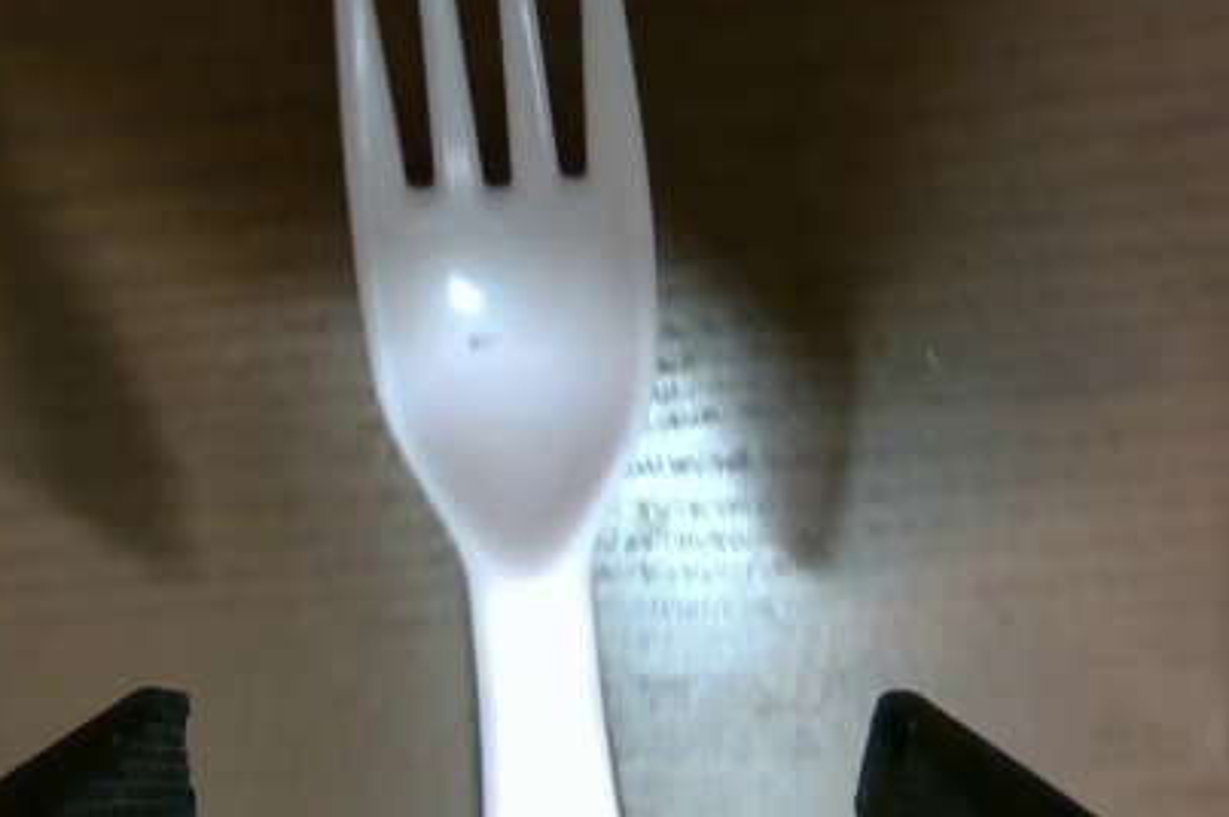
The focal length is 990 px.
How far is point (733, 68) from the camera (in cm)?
7.9
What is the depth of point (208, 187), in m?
0.08
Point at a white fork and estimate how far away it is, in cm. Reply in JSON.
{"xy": [498, 269], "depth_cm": 8.1}
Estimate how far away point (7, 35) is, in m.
0.08
